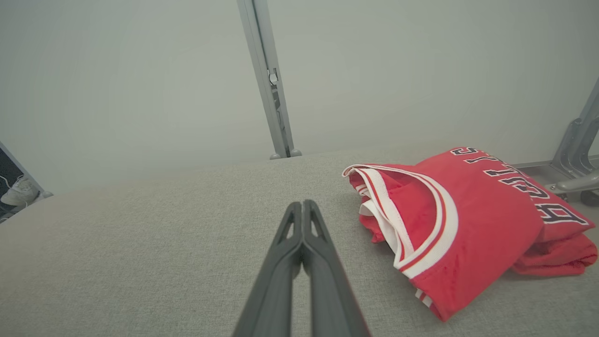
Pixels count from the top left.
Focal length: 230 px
farther target (the point at x=158, y=245, the jersey @ x=472, y=225): The point at x=158, y=245
Distance (the point at x=377, y=23, the jersey @ x=472, y=225): 24 inches
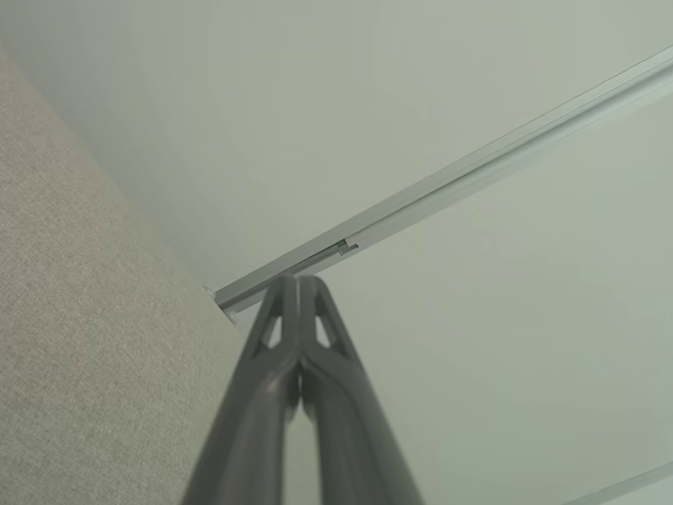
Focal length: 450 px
farther target (the point at x=488, y=151, the point at x=652, y=423): The point at x=652, y=423
Distance (the pale wall @ x=499, y=91, the point at x=480, y=36): 3 inches
